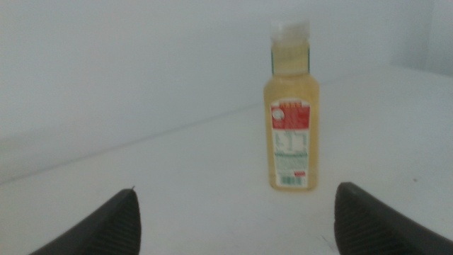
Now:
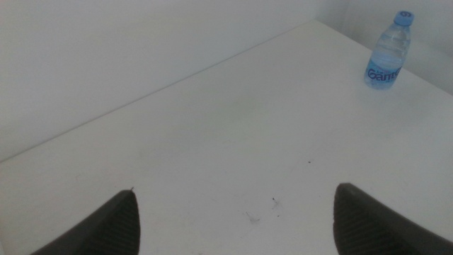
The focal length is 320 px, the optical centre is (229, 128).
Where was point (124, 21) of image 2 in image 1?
[181, 29]
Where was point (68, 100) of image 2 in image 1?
[111, 113]
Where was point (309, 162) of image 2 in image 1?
[416, 183]
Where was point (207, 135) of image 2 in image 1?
[264, 156]
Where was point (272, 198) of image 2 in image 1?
hidden
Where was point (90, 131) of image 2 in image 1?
[128, 152]
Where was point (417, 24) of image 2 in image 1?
out of view
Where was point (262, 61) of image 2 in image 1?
[332, 95]
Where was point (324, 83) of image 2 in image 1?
[417, 109]
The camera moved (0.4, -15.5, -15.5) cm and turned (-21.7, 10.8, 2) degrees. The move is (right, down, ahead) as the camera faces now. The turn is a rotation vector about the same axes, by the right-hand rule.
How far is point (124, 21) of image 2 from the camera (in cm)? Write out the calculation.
Same point in image 1: (181, 29)
Lens distortion: small
With the camera's turn undone = (181, 29) rotated by (21.7, -10.8, -2) degrees = (89, -138)
Shift in y = -138 - 21 = -159 px
Pixels from centre = -138 - 128 = -266 px
Depth = (focal length * move down - pixels from centre * move ahead) / shift = (320 * (-15.5) - (-266) * (-15.5)) / (-159) = (-4960 - 4123) / (-159) = -9083 / (-159) = 57.1 cm
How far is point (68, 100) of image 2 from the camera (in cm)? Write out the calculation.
Same point in image 1: (111, 113)
Lens distortion: small
With the camera's turn undone = (111, 113) rotated by (21.7, -10.8, -2) degrees = (16, -19)
Shift in y = -19 - 100 = -119 px
Pixels from centre = -19 - 128 = -147 px
Depth = (focal length * move down - pixels from centre * move ahead) / shift = (320 * (-15.5) - (-147) * (-15.5)) / (-119) = (-4960 - 2278.5) / (-119) = -7238.5 / (-119) = 60.8 cm
